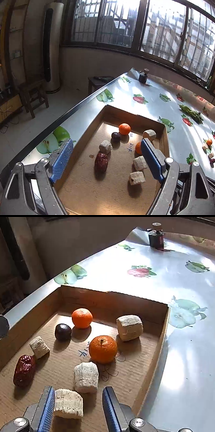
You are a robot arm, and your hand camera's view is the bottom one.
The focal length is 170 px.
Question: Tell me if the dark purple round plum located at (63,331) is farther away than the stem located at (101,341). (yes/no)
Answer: yes

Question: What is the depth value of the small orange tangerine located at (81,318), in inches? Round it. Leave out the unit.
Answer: 9

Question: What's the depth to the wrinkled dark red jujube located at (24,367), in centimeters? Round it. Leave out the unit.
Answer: 18

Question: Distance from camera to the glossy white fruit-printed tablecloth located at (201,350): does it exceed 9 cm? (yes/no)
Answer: yes

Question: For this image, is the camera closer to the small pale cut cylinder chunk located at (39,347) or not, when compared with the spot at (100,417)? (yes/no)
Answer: no

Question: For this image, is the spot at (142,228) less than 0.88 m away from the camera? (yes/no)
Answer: no

